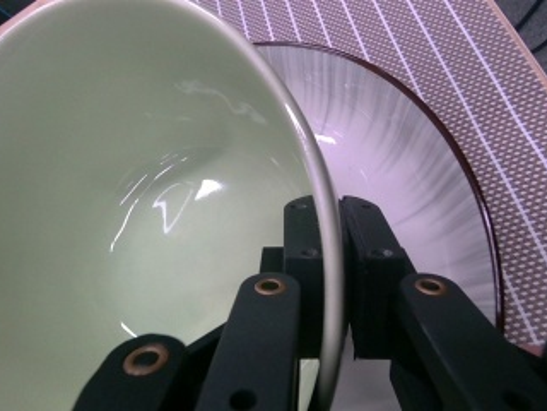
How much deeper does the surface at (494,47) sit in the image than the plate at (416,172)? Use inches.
around 0.8 inches
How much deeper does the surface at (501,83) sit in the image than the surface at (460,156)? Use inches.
around 1.3 inches
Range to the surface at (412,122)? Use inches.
around 4.4 inches
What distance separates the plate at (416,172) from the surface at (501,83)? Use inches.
around 2.1 inches
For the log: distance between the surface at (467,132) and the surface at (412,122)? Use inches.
around 1.3 inches
